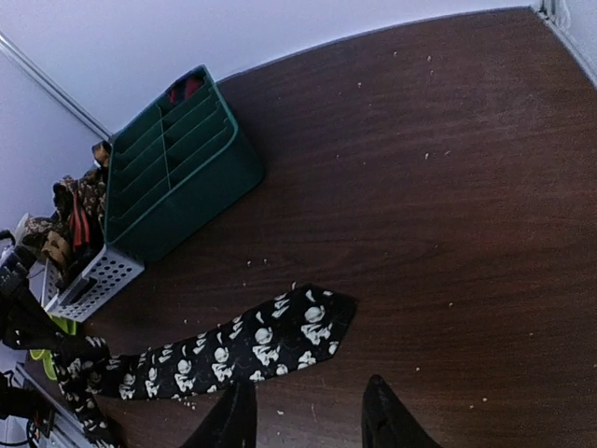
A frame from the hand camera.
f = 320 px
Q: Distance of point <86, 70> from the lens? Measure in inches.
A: 25.0 inches.
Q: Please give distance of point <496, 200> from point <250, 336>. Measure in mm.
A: 270 millimetres.
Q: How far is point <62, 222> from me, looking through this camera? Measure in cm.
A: 44.6 centimetres.
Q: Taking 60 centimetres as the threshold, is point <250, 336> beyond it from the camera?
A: No.
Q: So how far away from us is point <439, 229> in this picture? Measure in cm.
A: 27.5 centimetres.
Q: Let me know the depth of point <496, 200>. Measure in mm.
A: 260 millimetres.
